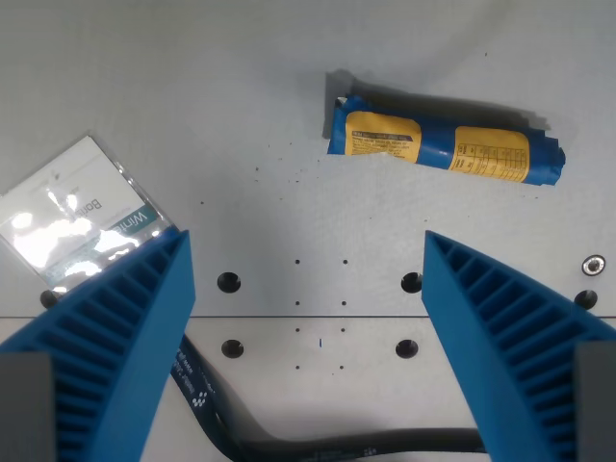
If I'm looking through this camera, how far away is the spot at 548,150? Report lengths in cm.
38.5 centimetres
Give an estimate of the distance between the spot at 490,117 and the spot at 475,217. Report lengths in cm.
7.4 centimetres
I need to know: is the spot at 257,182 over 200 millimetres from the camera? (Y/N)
Y
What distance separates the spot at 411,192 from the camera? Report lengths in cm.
42.2 centimetres
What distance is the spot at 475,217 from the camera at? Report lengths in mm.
430 millimetres
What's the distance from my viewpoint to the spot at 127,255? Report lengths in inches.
17.2 inches
